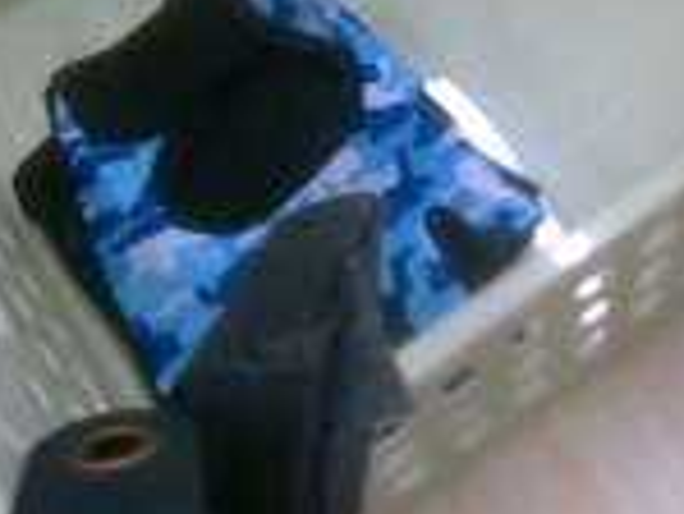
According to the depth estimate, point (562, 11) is 26.4 centimeters from the camera.
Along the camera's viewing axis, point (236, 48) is 23.8 centimeters out.
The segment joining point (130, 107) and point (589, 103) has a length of 11.2 centimeters.
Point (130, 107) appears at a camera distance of 24.2 centimeters.
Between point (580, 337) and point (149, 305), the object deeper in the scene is point (149, 305).
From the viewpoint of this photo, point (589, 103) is 25.0 centimeters away.
